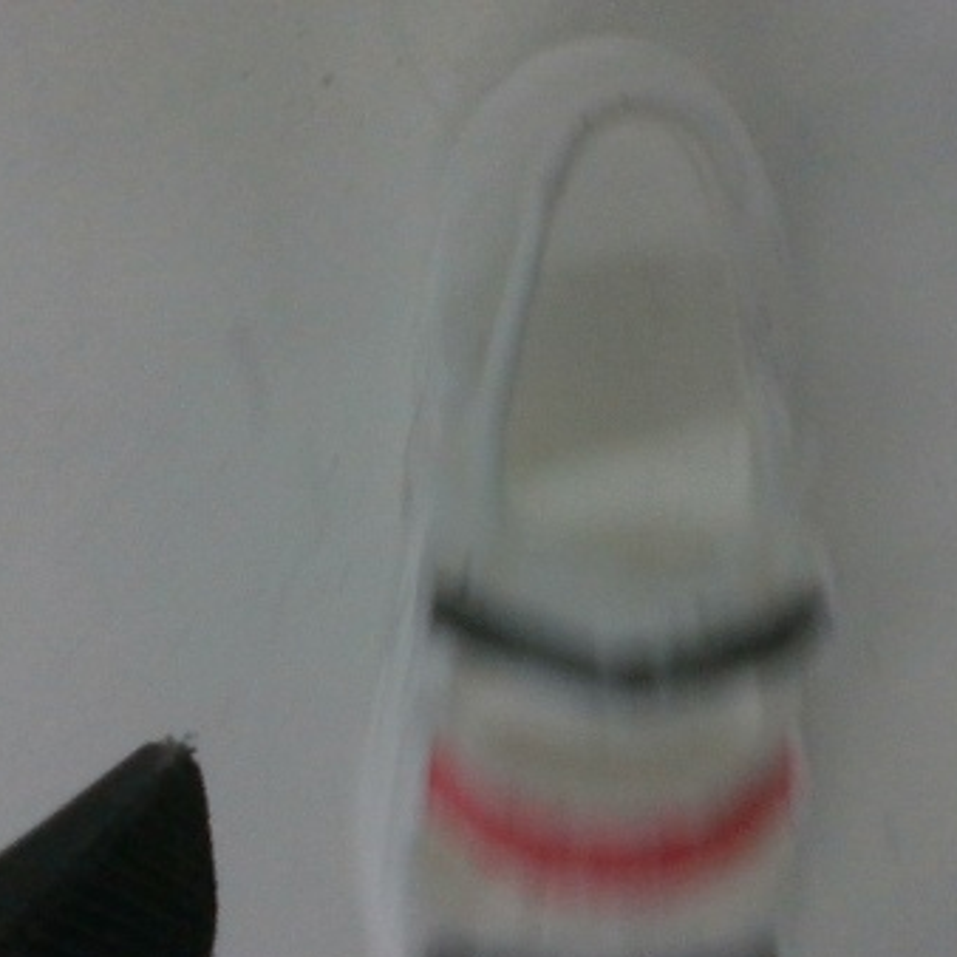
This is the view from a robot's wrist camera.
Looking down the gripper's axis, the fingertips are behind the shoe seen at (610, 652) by 4cm.
